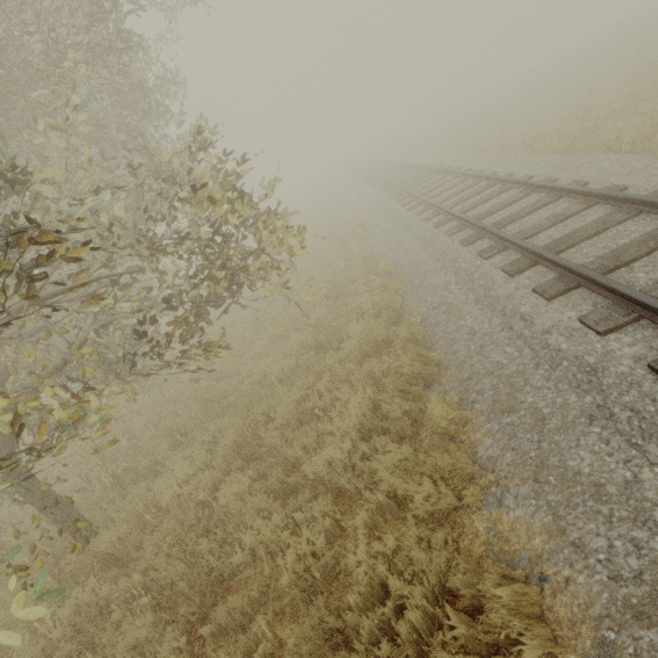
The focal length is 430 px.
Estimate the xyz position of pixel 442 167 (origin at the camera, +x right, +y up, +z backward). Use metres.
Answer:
(4.56, 6.53, -17.04)

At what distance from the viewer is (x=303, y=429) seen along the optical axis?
654 centimetres

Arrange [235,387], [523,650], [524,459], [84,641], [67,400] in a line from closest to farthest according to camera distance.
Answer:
1. [523,650]
2. [524,459]
3. [67,400]
4. [84,641]
5. [235,387]

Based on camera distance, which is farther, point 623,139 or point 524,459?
point 623,139

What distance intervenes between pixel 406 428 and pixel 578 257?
338cm

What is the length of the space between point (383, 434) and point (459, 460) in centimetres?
166

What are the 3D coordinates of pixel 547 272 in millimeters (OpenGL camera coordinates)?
(3067, 829, -6175)

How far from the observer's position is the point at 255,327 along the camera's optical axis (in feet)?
39.0

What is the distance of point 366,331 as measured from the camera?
26.0 ft

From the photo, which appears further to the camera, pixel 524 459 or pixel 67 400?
pixel 67 400

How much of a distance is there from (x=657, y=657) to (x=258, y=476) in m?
4.92

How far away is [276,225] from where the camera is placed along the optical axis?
259 inches

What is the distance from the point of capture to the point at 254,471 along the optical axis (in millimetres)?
6587

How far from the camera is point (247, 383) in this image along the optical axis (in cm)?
927

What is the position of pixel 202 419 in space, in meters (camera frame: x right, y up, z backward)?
(-2.49, -1.74, -8.65)

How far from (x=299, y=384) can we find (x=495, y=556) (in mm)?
4618

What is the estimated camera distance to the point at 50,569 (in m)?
6.54

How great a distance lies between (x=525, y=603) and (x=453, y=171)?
13.4 metres

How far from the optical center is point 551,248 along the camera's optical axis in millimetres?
6553

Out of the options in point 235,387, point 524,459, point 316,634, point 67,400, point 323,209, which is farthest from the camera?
point 323,209

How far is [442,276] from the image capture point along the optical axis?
8.27 meters

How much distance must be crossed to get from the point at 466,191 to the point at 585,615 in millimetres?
10984

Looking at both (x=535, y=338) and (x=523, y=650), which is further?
(x=535, y=338)
